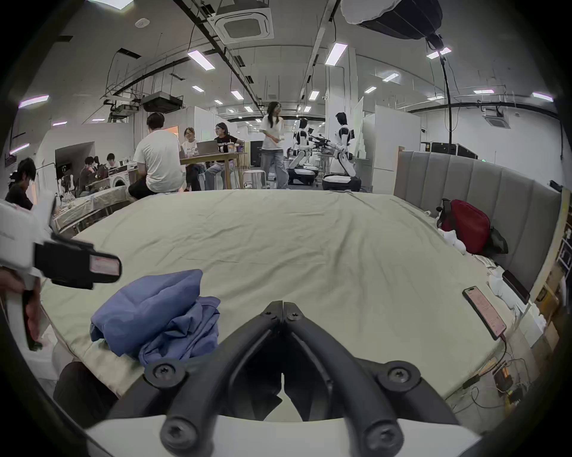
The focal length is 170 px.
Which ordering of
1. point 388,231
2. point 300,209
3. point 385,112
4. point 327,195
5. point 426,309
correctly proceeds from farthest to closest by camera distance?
1. point 385,112
2. point 327,195
3. point 300,209
4. point 388,231
5. point 426,309

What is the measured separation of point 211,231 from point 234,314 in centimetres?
34.3

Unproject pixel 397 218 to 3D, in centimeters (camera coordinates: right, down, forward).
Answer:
(50.3, -4.8, 65.8)

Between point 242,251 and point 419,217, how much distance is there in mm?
806

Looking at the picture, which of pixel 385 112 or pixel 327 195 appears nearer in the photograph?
pixel 327 195

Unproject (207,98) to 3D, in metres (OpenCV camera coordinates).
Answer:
(-3.643, -6.099, 5.805)

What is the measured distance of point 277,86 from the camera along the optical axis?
5817mm

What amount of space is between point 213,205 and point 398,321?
0.84 meters

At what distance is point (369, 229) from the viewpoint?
1.810ft

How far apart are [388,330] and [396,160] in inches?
47.82

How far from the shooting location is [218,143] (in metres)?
2.09

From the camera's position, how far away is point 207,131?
605.2 cm

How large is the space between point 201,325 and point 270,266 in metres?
0.20

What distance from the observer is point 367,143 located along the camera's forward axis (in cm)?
294.0

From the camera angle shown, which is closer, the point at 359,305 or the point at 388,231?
the point at 359,305

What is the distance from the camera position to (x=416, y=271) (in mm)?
336

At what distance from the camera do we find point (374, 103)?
17.603ft

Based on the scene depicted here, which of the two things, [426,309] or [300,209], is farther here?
[300,209]

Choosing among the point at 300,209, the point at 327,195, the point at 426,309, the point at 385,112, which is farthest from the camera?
the point at 385,112

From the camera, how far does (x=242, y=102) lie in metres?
6.39

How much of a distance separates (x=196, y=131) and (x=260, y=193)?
6732mm

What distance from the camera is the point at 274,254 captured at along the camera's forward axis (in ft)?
1.36

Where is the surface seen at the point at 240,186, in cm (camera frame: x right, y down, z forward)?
(-70.5, -65.9, 252.2)
